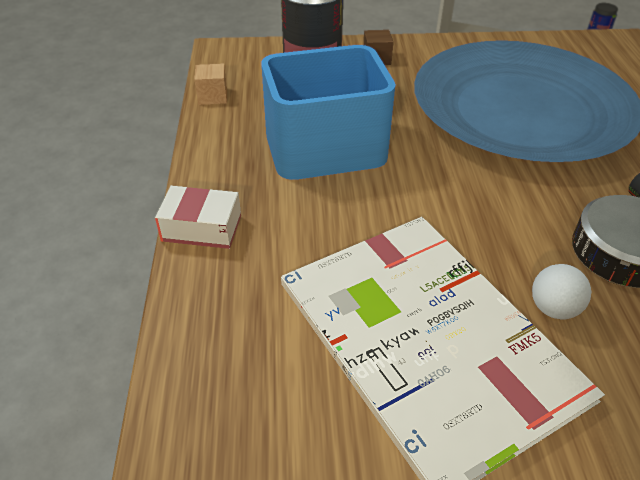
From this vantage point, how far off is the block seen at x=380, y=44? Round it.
29 in
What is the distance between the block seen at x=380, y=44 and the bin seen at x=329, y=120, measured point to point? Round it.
9 in
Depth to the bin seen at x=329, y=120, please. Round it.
22 in
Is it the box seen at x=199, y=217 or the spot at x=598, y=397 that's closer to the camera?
The spot at x=598, y=397
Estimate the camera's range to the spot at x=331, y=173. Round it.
24 in
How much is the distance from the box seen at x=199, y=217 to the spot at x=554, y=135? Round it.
15 in
